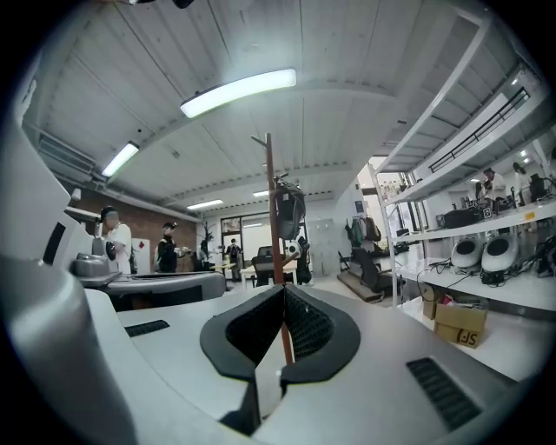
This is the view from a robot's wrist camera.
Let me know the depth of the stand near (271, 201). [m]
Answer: 0.54
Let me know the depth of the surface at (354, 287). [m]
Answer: 2.22
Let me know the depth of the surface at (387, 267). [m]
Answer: 3.11
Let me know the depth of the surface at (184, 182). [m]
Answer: 2.75
